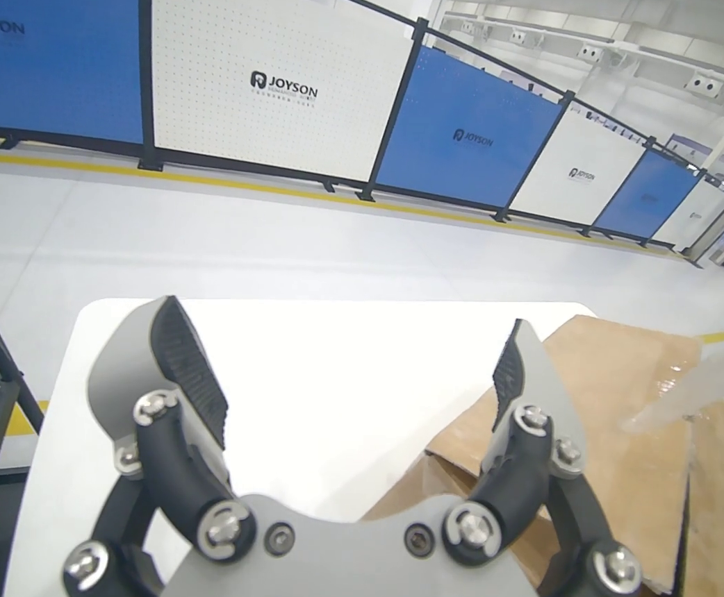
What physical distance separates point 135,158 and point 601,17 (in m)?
6.531

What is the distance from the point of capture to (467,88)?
7.659ft

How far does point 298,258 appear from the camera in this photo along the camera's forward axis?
67.77 inches

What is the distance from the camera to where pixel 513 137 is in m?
2.726

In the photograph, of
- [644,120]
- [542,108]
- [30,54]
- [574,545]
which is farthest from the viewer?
[644,120]

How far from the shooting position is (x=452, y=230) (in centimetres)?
268.3

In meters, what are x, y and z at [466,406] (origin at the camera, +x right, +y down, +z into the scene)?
(0.140, 0.144, 0.443)

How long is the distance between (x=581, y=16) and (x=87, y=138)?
6.652 metres

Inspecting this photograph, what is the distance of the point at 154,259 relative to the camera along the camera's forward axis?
138.1 cm

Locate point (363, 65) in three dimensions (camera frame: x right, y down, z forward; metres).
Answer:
(0.005, -1.430, 2.026)

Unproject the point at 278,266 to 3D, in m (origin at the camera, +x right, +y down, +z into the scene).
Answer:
(-0.403, -0.155, 1.613)

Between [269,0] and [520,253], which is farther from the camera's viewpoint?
[520,253]

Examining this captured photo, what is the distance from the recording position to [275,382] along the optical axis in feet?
1.257

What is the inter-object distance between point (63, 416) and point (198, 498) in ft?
1.105

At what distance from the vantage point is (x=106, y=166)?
6.034 feet

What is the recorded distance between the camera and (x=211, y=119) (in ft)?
6.339

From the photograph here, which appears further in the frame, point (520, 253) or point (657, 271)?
point (657, 271)

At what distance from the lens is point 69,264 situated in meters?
1.210

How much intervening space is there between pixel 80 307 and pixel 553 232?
3.872m

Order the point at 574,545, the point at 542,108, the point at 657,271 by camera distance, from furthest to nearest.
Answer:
the point at 657,271, the point at 542,108, the point at 574,545

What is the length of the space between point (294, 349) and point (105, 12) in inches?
82.86

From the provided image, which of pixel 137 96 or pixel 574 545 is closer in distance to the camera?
pixel 574 545

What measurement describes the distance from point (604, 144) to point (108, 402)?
4.050 meters
